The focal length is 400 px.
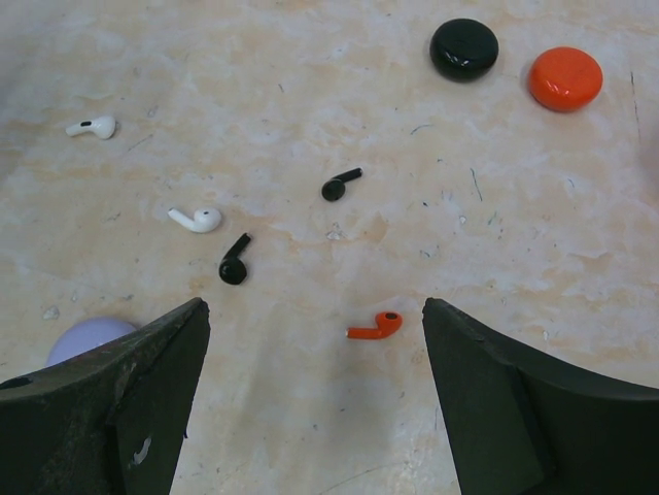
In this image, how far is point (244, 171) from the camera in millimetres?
266

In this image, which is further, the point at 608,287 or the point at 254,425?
the point at 608,287

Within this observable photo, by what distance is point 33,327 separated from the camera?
0.227 metres

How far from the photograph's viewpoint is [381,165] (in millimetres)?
271

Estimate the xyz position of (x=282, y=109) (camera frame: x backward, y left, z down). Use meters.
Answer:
(-0.283, 0.033, -0.099)

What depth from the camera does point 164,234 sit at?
0.816 ft

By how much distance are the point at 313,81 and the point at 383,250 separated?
137 mm

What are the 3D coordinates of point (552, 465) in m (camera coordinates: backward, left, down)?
(-0.068, -0.038, 0.037)

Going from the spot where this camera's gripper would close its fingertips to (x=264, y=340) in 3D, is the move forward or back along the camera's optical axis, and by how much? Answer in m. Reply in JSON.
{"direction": "forward", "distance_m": 0.081}

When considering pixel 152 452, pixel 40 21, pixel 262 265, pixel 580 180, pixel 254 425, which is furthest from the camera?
pixel 40 21

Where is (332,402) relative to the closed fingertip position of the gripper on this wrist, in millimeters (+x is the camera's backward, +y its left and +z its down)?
(-71, -5, 63)

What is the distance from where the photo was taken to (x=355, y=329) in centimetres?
23.0

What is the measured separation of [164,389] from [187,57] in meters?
0.269

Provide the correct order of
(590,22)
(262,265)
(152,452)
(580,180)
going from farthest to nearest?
(590,22)
(580,180)
(262,265)
(152,452)

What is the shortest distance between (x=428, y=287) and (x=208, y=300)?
0.430 ft

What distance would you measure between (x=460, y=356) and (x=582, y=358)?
16.8 centimetres

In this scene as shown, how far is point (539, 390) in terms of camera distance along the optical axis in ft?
0.236

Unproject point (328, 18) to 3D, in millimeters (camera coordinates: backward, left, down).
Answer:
(-314, 0, -182)

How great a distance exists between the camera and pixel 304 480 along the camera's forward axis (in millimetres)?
207

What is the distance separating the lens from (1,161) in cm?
26.2

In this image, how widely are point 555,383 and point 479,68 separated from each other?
26.9 cm

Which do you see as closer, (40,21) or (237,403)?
(237,403)

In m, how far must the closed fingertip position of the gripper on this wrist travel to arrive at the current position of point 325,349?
0.088

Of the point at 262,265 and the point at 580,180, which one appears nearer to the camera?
the point at 262,265

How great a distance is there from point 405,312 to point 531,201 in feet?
0.382

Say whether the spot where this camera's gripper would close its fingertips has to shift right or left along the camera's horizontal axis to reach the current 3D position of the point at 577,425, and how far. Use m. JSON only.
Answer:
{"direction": "right", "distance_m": 0.042}

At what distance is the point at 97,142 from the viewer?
10.59 inches
